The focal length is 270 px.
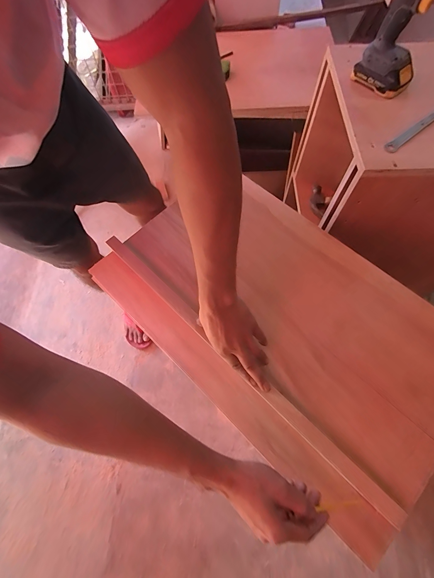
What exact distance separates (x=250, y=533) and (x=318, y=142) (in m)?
1.236

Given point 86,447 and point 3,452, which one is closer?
point 86,447

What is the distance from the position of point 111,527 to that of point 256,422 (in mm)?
780

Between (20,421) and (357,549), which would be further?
(357,549)

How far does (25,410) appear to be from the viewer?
0.879 feet

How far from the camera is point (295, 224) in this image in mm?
618

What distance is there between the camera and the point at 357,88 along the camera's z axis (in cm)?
62.8

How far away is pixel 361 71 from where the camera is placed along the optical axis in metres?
0.609

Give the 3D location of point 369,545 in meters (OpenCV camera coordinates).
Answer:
(0.227, 0.384, 0.410)

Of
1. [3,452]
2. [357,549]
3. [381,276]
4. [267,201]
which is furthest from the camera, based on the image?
[3,452]

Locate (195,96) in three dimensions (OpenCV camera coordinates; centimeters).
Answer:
(-1.8, -16.0, 22.7)

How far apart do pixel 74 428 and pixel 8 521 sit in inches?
44.39

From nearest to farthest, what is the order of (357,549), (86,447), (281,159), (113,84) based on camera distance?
(86,447) < (357,549) < (281,159) < (113,84)

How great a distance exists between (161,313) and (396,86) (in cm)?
68.4

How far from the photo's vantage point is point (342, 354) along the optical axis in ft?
1.663

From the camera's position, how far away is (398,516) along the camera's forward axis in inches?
15.67

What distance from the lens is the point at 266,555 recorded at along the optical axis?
0.849 meters

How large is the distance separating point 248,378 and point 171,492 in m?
0.689

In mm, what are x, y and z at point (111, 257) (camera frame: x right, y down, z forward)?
(-230, -69, 600)

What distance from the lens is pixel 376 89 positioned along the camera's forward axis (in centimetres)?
60.0

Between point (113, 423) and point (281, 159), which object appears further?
point (281, 159)

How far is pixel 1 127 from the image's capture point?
0.213m

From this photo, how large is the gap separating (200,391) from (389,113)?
0.991 m
